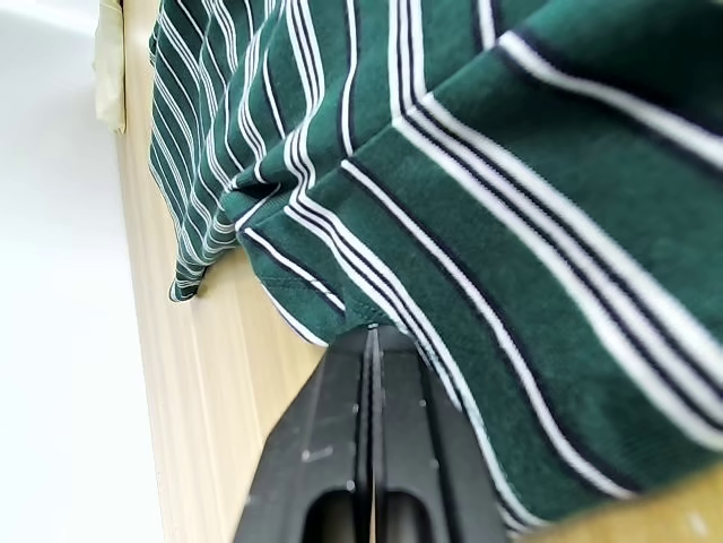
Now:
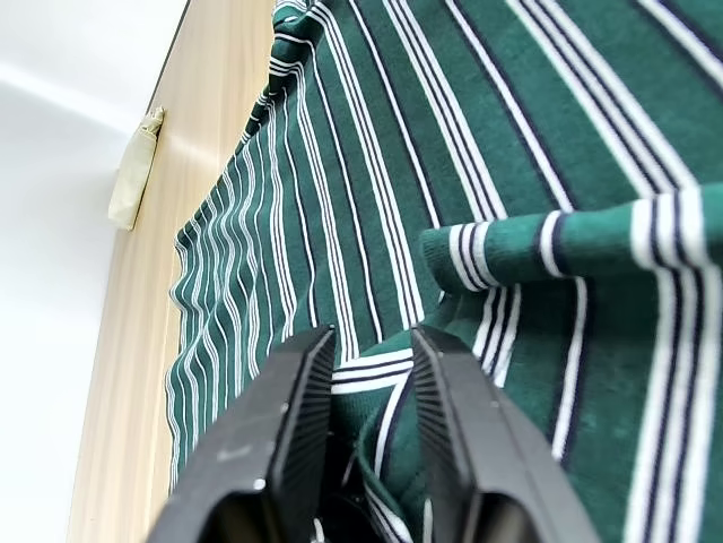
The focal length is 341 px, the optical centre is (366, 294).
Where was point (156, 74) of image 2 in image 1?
out of view
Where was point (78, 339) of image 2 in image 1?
[109, 256]
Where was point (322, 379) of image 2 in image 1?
on the gripper
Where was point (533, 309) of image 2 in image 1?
moved
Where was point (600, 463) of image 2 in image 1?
moved
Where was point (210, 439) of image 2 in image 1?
on the gripper
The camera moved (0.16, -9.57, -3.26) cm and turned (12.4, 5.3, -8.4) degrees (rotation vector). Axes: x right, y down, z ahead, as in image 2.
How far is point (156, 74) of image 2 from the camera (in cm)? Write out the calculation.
In image 1: out of view, so can't triangulate
Estimated depth ≈ 73.0 cm
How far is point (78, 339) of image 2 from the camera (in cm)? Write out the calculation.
In image 1: (109, 256)
Lens distortion: small
Corrected for the turn = (109, 256) rotated by (-12.4, -5.3, 8.4) degrees = (63, 288)
Shift in y = 288 - 339 = -51 px
Pixels from centre = 288 - 294 = -6 px
Depth = (focal length * move down - pixels from centre * move ahead) / shift = (341 * (-9.57) - (-6) * (-3.26)) / (-51) = (-3263.37 - 19.56) / (-51) = -3282.93 / (-51) = 64.4 cm
